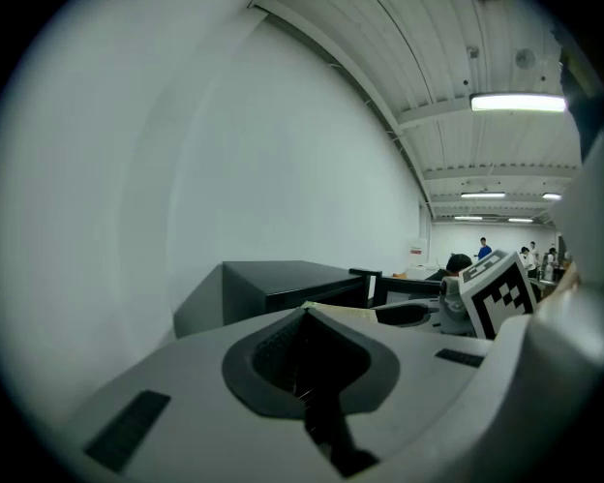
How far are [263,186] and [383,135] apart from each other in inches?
72.31

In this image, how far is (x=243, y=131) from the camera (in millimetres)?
480

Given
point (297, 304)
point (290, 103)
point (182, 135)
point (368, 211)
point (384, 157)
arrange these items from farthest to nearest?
1. point (384, 157)
2. point (368, 211)
3. point (290, 103)
4. point (182, 135)
5. point (297, 304)

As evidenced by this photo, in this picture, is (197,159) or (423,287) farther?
(197,159)

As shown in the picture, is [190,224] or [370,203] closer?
[190,224]

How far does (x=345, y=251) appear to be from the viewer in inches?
37.34

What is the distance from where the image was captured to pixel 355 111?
101.9 cm

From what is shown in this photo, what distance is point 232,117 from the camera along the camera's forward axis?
44.2 cm

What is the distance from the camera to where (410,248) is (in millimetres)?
2087

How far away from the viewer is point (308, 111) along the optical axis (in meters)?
0.684

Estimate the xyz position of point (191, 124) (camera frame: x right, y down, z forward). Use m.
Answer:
(-0.385, -0.404, 0.347)

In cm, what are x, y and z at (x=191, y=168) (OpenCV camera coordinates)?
(-36.7, -23.8, 38.4)

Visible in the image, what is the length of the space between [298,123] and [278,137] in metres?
0.187

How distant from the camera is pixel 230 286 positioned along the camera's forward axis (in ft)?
1.240

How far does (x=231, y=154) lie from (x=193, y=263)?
16.44 inches

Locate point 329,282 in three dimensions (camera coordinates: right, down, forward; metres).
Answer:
(0.062, 0.092, 0.322)

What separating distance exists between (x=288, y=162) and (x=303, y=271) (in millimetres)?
510

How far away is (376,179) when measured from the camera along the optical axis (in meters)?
1.238

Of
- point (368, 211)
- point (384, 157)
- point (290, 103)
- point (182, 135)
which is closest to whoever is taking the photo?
point (182, 135)

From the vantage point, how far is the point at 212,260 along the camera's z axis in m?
0.464

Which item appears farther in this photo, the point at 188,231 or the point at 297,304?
the point at 188,231

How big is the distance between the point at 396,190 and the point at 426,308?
1994 mm

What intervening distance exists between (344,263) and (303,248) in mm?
373
